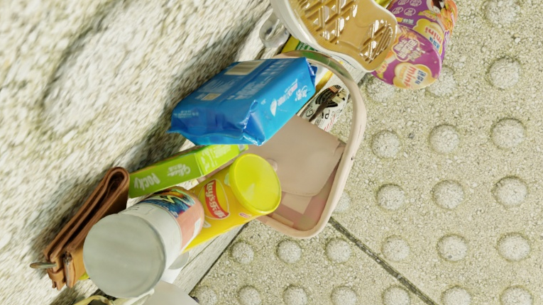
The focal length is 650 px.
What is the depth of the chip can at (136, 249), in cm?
63.4
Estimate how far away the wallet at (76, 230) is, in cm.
62.5
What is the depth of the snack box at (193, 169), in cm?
69.5
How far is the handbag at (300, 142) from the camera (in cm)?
81.6
